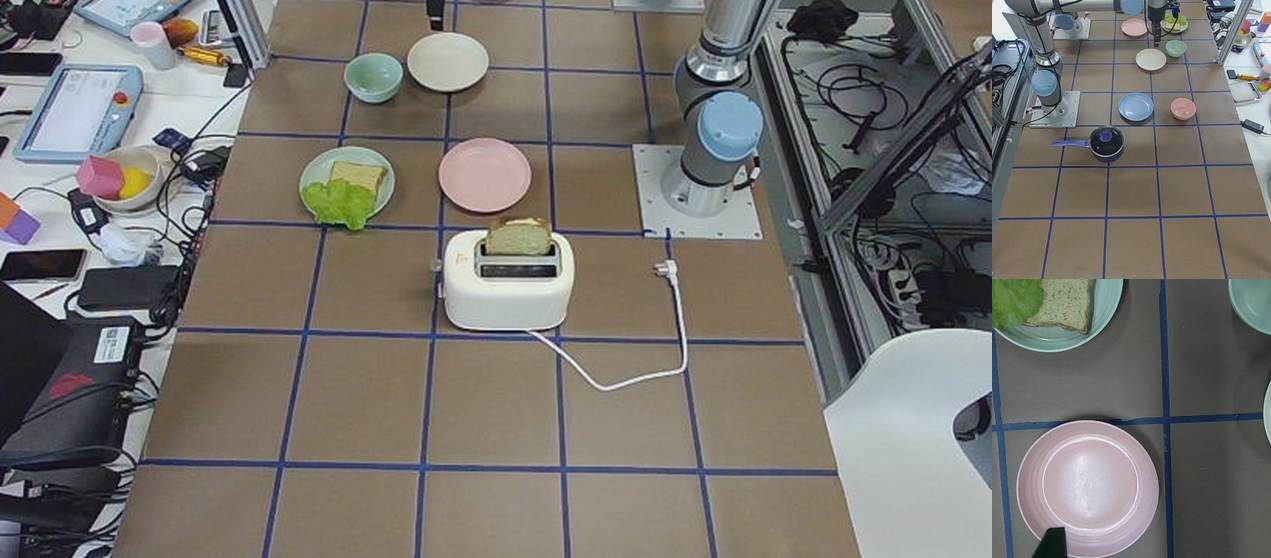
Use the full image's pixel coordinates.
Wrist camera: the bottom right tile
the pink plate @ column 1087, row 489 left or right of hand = left
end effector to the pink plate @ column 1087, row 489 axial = 34.0 centimetres
